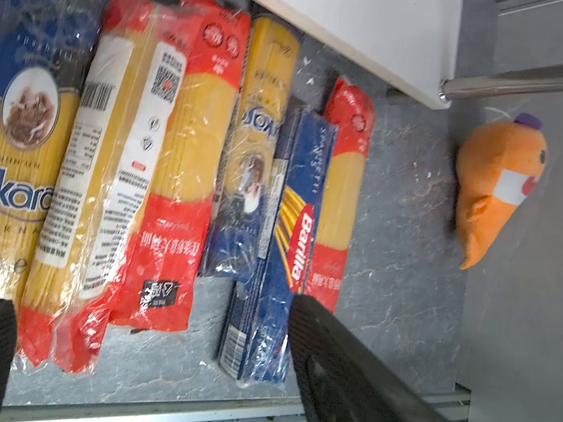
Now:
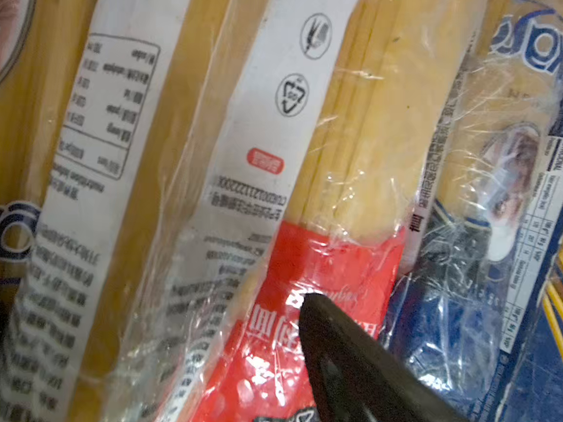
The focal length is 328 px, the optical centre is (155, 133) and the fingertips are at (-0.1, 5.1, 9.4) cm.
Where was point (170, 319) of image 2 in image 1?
[105, 222]
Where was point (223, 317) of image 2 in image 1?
[128, 225]
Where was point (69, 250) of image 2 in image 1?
[71, 194]
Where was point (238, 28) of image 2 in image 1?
[126, 122]
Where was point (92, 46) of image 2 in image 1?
[77, 127]
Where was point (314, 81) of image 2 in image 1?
[155, 138]
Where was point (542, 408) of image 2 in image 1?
[276, 280]
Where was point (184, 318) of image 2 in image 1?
[111, 223]
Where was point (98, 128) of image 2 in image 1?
[81, 154]
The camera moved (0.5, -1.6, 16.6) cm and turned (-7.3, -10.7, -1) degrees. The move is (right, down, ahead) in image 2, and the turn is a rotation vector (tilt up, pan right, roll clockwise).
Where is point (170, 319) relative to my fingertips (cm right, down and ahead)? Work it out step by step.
Match in image 1: (105, 222)
Lens distortion: small
Corrected for the turn = (105, 222) rotated by (7.3, 10.7, 1) degrees = (166, 177)
Disparity in y = 177 - 319 = -142 px
Pixels from centre = 177 - 133 = 44 px
Depth = (focal length · move down - pixels from centre · move ahead) / disparity = (328 · (-1.6) - 44 · 16.6) / (-142) = (-524.8 - 730.4) / (-142) = -1255.2 / (-142) = 8.8 cm
Right of the camera ≈ 0.4 cm
Down from the camera ≈ 4.7 cm
From the fingertips = (right, down, depth) - fingertips = (0.4, 4.7, 8.8) - (-0.1, 5.1, 9.4) = (0.5, -0.4, -0.6) cm
Would closing now pinch that exact spot? yes
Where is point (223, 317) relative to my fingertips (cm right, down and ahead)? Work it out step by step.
Match in image 1: (128, 225)
Lens distortion: small
Corrected for the turn = (128, 225) rotated by (7.3, 10.7, 1) degrees = (188, 181)
Disparity in y = 181 - 317 = -136 px
Pixels from centre = 181 - 133 = 48 px
Depth = (focal length · move down - pixels from centre · move ahead) / disparity = (328 · (-1.6) - 48 · 16.6) / (-136) = (-524.8 - 796.8) / (-136) = -1321.6 / (-136) = 9.7 cm
Right of the camera ≈ 2.0 cm
Down from the camera ≈ 5.1 cm
From the fingertips = (right, down, depth) - fingertips = (2.0, 5.1, 9.7) - (-0.1, 5.1, 9.4) = (2.1, 0.0, 0.3) cm
Would closing now pinch that exact spot? maybe
